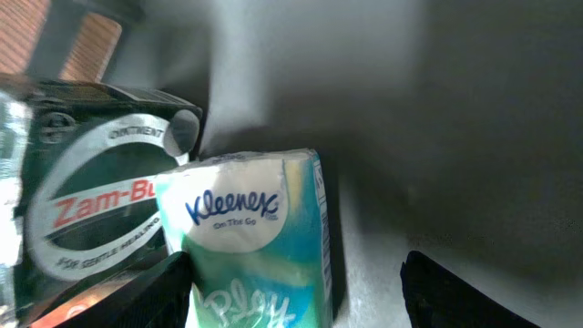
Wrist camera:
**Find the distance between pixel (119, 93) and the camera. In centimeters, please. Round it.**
The distance from the camera to pixel (119, 93) is 9 centimeters.

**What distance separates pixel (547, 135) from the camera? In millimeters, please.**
Looking through the camera, pixel (547, 135) is about 96 millimeters away.

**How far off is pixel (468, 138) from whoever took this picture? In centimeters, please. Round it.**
The estimated depth of pixel (468, 138) from the camera is 10 centimeters.

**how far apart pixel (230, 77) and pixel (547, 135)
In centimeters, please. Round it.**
The distance separating pixel (230, 77) and pixel (547, 135) is roughly 11 centimeters.

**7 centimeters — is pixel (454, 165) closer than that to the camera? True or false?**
False.

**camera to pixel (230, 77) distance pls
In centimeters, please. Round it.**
The distance between the lens and pixel (230, 77) is 12 centimeters.

